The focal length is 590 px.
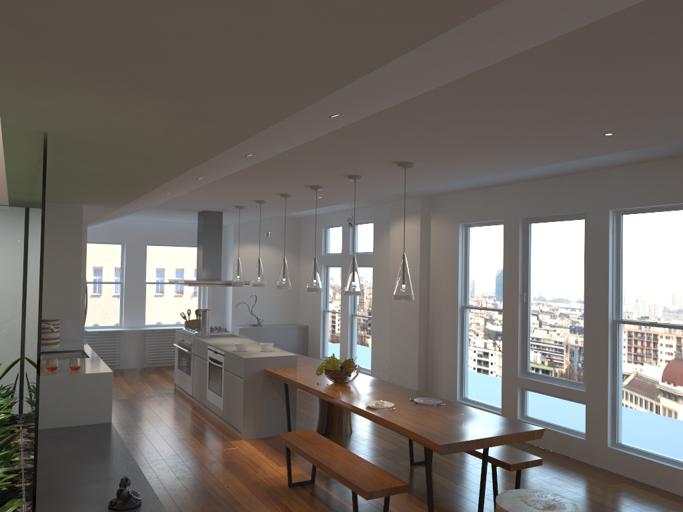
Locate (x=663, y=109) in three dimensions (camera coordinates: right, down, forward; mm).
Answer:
(1520, -690, 2788)

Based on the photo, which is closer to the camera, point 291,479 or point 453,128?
point 453,128

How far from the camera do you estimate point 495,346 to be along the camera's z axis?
6.66 meters

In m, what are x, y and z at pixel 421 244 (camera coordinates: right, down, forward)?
(1.03, -0.15, 7.62)

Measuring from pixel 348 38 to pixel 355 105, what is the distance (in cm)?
94

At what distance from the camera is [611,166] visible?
5233 mm

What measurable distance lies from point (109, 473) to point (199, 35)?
11.3 ft

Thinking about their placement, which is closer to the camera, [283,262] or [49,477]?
[49,477]

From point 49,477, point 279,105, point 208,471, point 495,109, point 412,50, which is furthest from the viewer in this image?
point 208,471

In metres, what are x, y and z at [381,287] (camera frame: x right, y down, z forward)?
(0.59, 0.46, 8.61)

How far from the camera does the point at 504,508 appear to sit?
11.1 ft

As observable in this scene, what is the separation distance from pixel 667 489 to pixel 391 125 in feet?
12.7

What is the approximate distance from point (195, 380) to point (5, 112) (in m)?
5.94

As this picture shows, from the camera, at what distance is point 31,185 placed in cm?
392

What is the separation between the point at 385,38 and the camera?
4.40 ft

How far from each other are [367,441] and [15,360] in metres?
3.44

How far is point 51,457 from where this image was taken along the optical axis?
422 centimetres

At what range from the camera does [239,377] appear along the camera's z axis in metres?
6.18

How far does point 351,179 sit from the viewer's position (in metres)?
4.91

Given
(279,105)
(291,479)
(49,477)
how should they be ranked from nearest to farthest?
(279,105)
(49,477)
(291,479)

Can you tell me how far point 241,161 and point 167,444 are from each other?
135 inches

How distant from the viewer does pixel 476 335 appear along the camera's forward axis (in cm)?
694

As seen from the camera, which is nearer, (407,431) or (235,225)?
(407,431)
